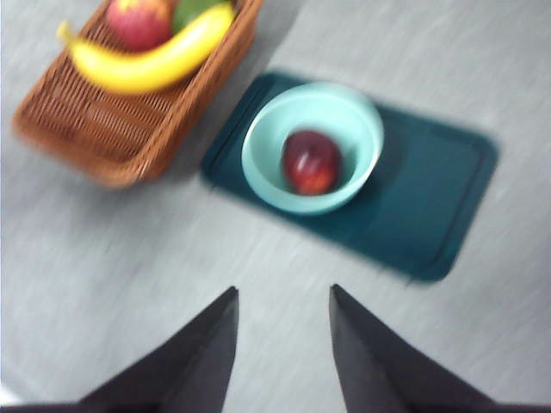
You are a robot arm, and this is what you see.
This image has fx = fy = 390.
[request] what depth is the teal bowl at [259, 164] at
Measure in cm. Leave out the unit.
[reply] 35.5
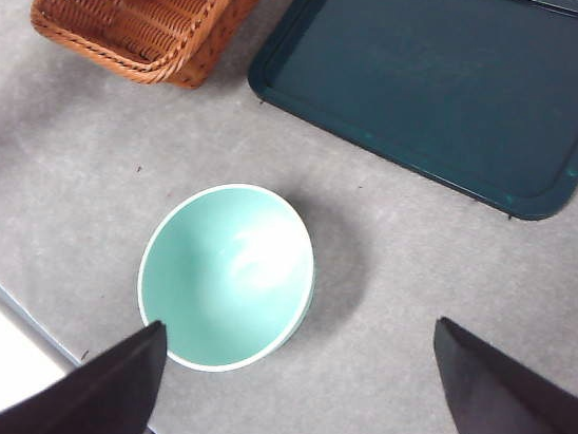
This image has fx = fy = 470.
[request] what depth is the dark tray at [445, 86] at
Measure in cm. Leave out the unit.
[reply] 35.3
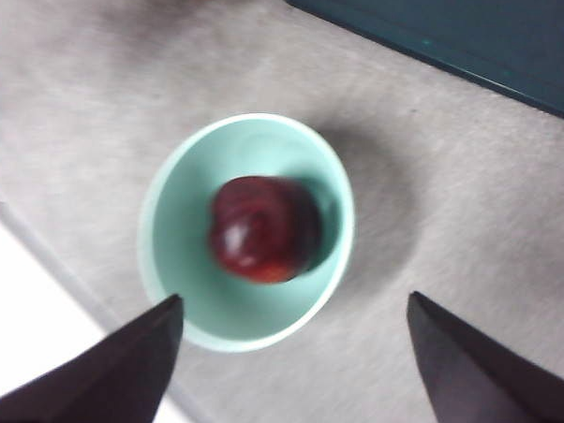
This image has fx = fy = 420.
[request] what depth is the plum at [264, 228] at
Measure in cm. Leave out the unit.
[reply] 21.1
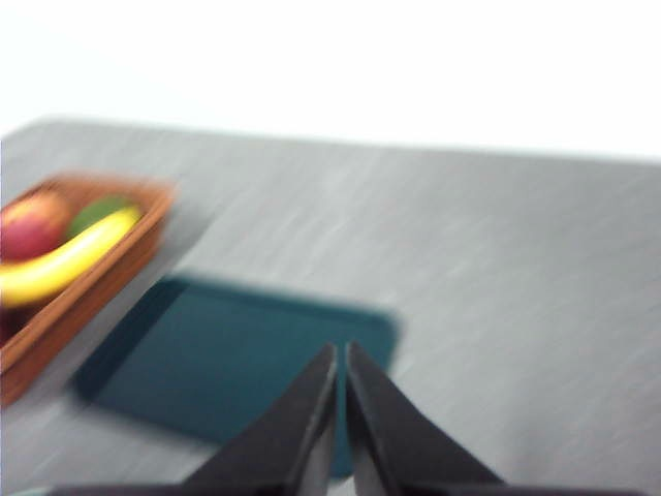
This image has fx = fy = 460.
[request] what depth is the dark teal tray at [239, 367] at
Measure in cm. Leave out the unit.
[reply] 41.5
